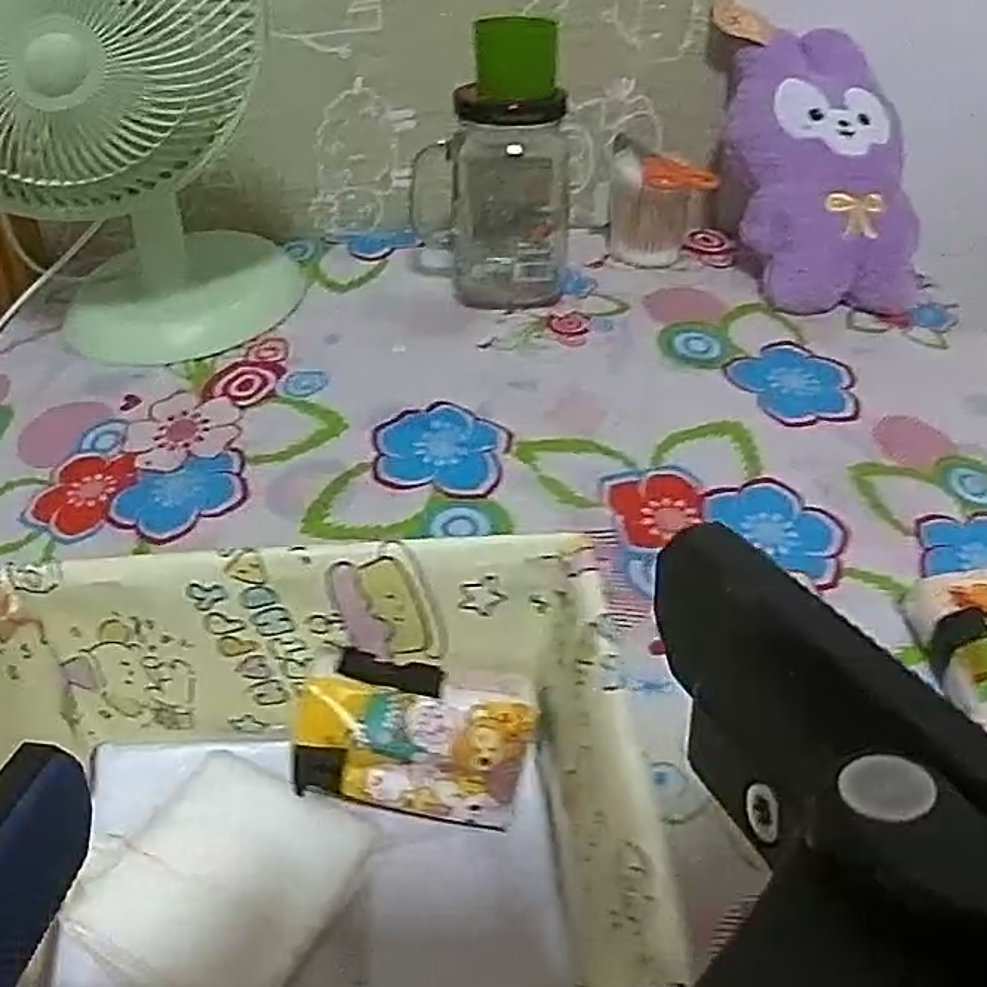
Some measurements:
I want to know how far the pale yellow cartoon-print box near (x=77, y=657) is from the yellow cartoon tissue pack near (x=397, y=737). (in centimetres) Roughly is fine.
11 centimetres.
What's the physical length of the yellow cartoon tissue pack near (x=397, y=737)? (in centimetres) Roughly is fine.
7 centimetres.
